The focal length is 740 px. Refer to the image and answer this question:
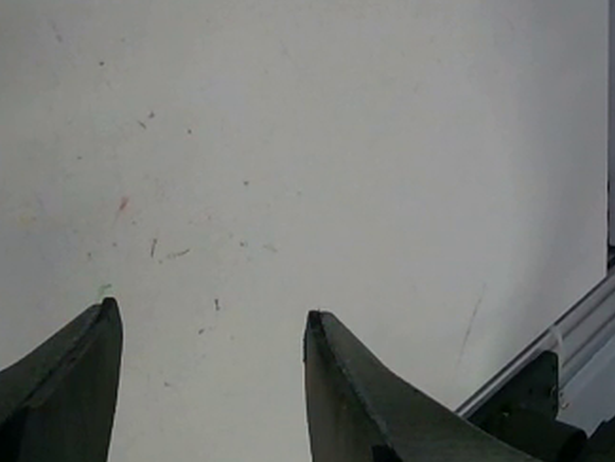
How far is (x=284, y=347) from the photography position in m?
0.42

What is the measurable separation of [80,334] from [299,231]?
292 millimetres

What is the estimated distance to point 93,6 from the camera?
29.8 cm

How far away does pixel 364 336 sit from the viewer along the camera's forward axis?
470mm

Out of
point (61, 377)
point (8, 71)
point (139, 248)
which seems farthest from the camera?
point (139, 248)

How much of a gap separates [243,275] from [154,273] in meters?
0.06

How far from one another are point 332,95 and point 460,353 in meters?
0.24

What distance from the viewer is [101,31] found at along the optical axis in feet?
0.99

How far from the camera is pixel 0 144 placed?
278 mm

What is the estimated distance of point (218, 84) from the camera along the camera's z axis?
1.158 feet

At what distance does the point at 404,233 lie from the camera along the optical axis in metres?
0.48

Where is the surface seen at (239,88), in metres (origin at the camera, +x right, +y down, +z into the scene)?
(-0.034, -0.070, 0.363)

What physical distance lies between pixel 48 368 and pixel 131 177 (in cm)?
22.9

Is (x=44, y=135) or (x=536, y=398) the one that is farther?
(x=536, y=398)

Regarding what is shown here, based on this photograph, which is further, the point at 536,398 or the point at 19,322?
the point at 536,398

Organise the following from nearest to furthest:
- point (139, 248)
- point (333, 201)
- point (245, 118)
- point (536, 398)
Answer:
point (139, 248) < point (245, 118) < point (333, 201) < point (536, 398)

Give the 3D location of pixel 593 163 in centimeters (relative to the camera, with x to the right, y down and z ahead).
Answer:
(25.3, -6.0, 68.3)

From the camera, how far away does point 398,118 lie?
46.1 cm

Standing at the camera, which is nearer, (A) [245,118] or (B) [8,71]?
(B) [8,71]

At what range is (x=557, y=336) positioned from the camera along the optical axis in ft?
2.22

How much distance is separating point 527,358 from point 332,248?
286mm

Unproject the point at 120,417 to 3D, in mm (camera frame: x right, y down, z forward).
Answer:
(-88, 87, 339)

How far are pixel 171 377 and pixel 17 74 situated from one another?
162 millimetres
